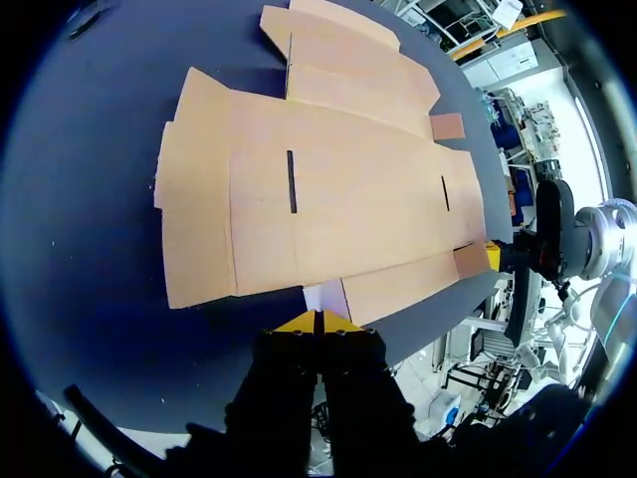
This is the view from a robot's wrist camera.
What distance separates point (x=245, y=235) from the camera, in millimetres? ~116 millimetres
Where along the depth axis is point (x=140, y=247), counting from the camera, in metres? ~0.089 metres
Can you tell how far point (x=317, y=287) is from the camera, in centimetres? ~13.4 centimetres
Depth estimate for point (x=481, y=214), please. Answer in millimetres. ~233 millimetres
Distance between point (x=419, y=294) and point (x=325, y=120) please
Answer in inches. ~6.7 inches
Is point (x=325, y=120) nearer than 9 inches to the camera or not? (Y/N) Y
